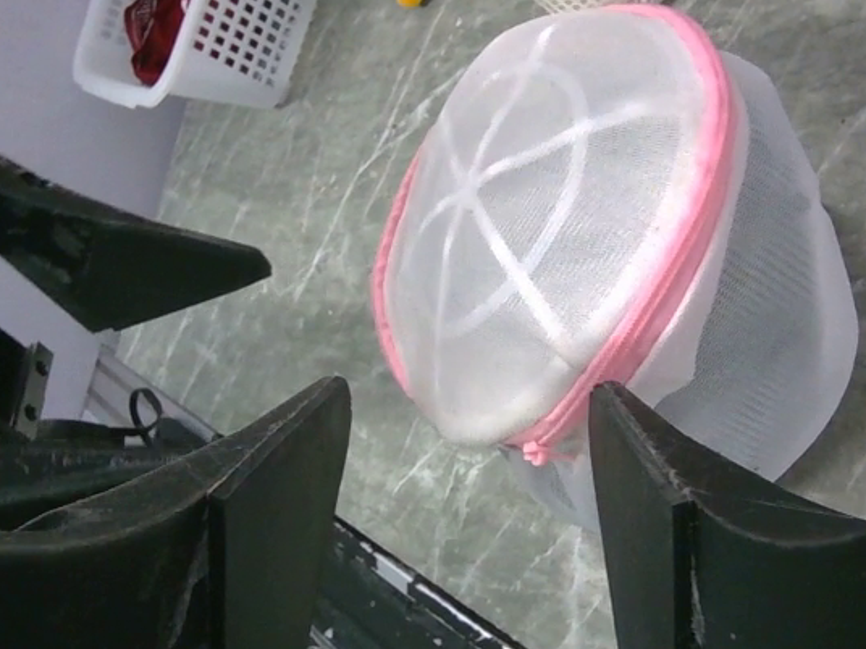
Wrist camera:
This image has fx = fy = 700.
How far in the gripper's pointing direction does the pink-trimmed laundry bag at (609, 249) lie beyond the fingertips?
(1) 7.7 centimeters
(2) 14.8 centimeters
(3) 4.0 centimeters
(3)
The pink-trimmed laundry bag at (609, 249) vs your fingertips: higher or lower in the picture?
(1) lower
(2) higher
(2)
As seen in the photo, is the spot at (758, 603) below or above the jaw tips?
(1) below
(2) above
(1)
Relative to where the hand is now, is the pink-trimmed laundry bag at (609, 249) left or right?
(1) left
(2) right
(2)
